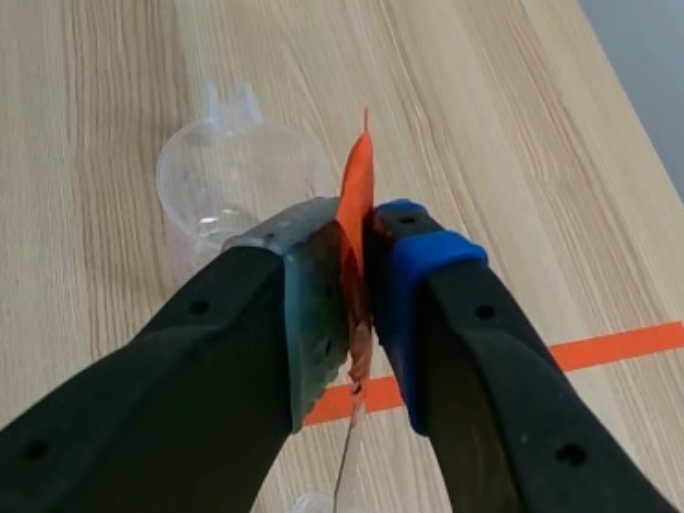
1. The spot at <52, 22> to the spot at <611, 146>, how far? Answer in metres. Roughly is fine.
0.45 m
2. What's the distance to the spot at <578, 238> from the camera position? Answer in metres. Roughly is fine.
0.55 m
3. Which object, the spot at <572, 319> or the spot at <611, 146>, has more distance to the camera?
the spot at <611, 146>
